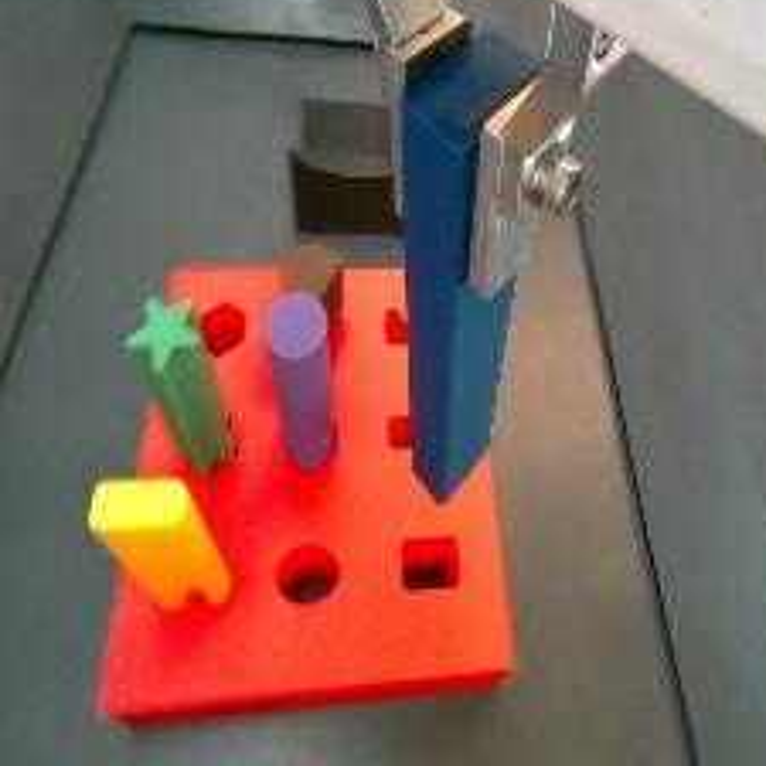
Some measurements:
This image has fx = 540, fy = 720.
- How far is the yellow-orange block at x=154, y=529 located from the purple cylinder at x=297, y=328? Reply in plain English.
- It's about 96 mm.
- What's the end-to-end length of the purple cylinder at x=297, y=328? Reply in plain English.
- I'd guess 99 mm.
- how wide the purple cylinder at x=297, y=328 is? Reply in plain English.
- It measures about 28 mm.
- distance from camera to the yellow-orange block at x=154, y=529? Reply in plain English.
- Depth: 228 mm.
